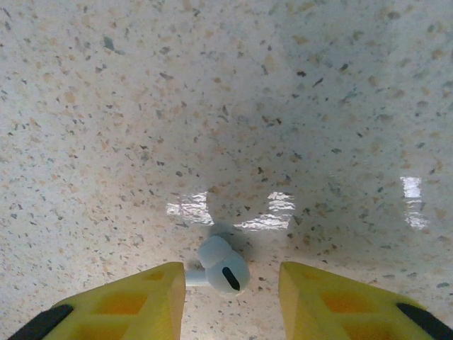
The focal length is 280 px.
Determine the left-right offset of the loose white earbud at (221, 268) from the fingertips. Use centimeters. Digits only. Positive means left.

+0.4

